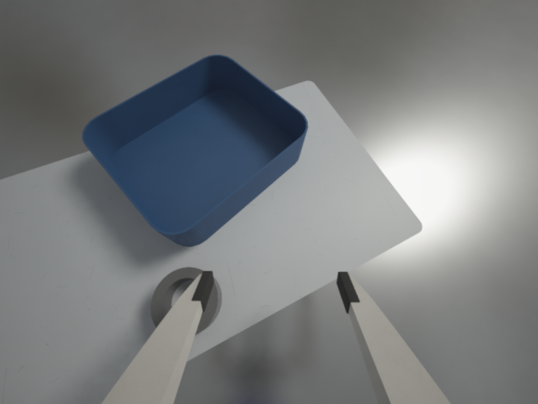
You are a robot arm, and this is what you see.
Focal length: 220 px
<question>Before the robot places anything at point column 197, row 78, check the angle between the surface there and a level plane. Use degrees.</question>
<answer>90°</answer>
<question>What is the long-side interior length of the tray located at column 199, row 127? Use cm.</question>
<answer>15.5 cm</answer>
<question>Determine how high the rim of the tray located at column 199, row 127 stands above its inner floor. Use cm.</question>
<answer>4.0 cm</answer>
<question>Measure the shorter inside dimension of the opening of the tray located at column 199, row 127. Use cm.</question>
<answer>13.5 cm</answer>
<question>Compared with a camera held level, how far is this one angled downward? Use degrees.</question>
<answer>67°</answer>
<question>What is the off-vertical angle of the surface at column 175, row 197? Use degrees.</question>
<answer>90°</answer>
